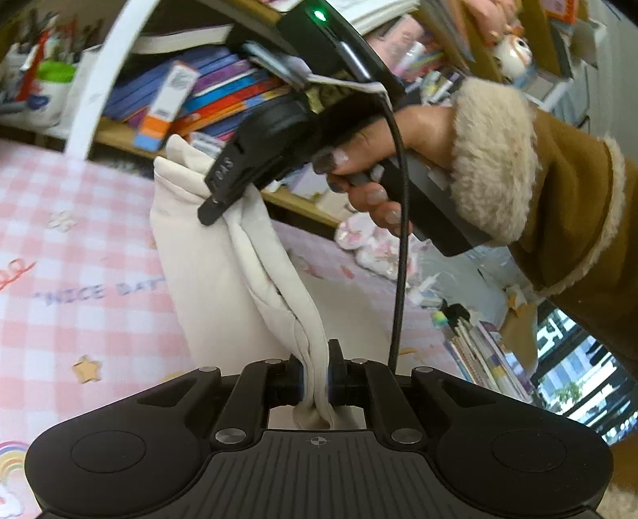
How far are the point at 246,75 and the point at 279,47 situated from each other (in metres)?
0.080

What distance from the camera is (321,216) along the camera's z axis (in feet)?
2.279

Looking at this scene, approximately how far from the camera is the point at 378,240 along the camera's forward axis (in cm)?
70.5

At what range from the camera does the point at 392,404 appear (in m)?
0.071

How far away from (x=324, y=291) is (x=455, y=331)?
0.433 m

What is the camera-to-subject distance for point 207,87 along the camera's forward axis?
1.465 feet

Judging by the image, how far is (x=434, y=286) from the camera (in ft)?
2.690

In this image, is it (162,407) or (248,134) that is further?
(248,134)

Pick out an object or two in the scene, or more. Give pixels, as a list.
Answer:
- pink checked counter (57,247)
- brown fleece-cuffed sleeve (560,207)

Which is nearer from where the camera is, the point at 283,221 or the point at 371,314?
the point at 371,314

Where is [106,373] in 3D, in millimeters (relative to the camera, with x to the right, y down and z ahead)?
(-177, 92, 190)

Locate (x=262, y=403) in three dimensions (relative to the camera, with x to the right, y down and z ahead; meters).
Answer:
(-0.016, 0.039, 0.075)

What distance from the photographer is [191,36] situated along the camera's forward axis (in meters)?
0.341

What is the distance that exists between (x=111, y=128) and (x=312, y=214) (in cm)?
46.2

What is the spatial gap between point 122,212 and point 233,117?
0.289 m

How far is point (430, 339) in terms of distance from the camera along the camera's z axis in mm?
683

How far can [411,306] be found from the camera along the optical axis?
0.767 m

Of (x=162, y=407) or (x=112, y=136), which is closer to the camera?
(x=162, y=407)
